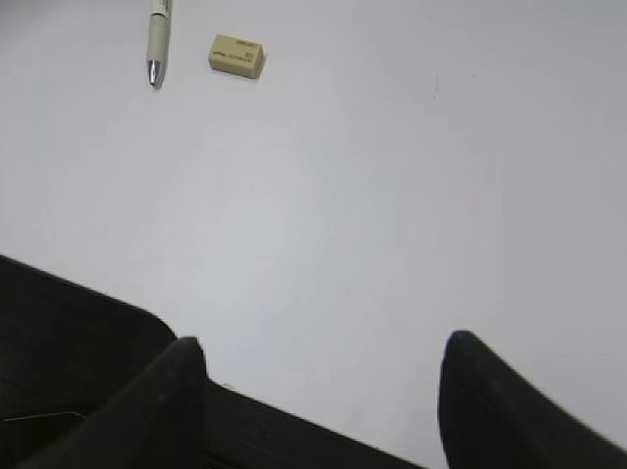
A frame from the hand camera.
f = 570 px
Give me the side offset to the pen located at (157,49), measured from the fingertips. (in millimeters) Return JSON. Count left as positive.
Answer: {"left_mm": 107}
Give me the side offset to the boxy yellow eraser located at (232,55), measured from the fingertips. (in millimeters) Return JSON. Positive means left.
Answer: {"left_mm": 57}
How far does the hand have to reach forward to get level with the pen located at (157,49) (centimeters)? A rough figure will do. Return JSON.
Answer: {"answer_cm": 31}
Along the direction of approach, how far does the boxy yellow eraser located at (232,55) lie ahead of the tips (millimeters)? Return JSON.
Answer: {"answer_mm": 305}
